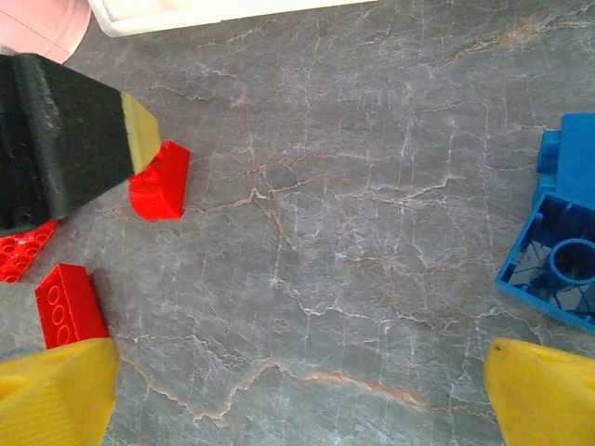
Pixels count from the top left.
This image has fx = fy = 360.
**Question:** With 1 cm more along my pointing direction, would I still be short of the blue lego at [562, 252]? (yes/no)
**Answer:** yes

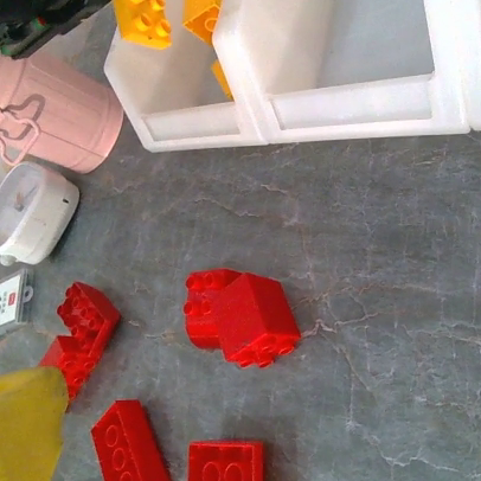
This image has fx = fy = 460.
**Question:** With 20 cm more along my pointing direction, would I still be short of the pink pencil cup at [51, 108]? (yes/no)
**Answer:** yes

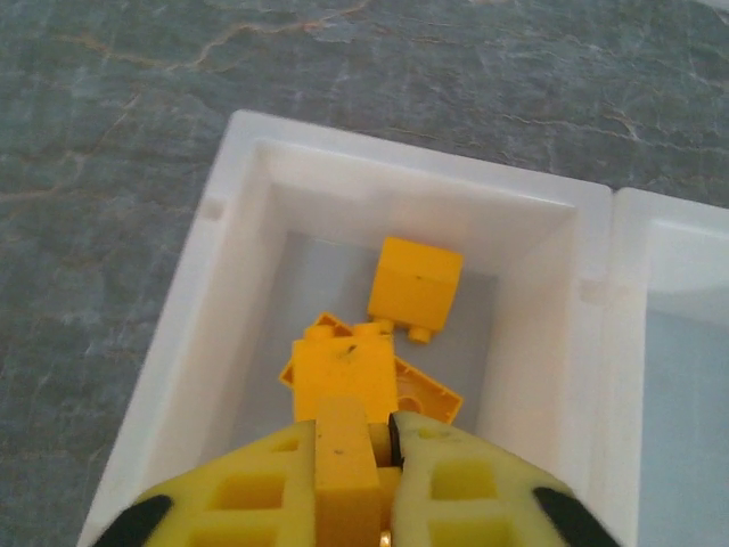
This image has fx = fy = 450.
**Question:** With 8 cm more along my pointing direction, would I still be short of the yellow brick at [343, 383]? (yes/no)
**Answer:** no

